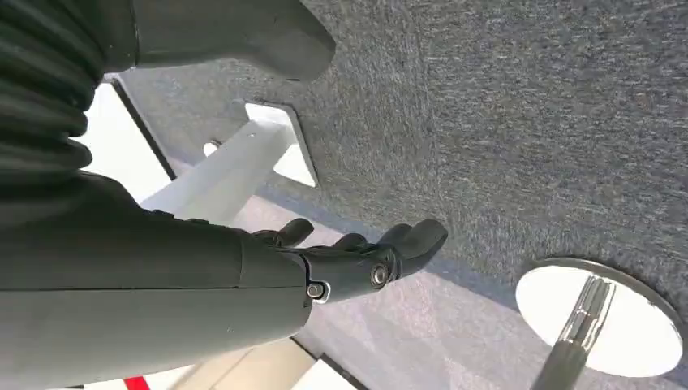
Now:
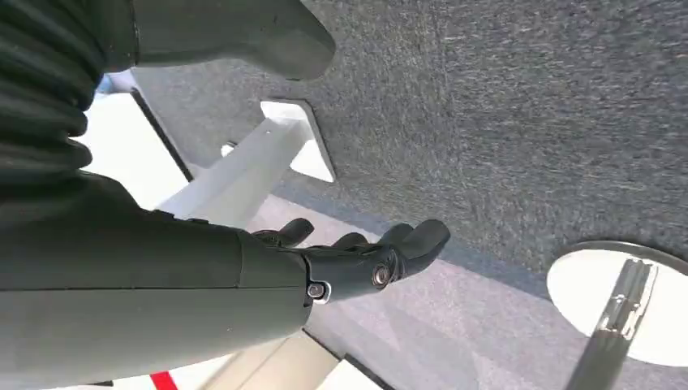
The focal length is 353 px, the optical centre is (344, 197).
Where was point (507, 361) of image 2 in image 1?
[477, 367]
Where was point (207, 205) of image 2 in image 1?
[190, 205]
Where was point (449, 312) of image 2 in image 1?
[423, 317]
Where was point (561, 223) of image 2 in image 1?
[531, 239]
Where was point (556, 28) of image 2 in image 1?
[531, 59]
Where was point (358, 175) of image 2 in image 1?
[340, 182]
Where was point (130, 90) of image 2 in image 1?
[111, 80]
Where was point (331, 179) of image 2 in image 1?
[313, 184]
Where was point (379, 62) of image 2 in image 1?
[363, 75]
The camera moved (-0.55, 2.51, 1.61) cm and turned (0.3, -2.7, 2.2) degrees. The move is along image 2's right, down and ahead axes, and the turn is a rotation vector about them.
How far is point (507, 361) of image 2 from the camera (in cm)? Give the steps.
Same point in image 1: (477, 367)
Lens distortion: small
Without the rotation = (477, 367) rotated by (-0.3, 2.7, -2.2) degrees = (503, 367)
Shift in y = 367 - 361 = 6 px, too small to triangulate
Depth ≈ 118.1 cm
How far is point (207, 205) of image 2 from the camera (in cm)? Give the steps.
Same point in image 1: (190, 205)
Lens distortion: small
Without the rotation = (190, 205) rotated by (-0.3, 2.7, -2.2) degrees = (210, 212)
Shift in y = 212 - 205 = 7 px, too small to triangulate
Depth ≈ 94.8 cm
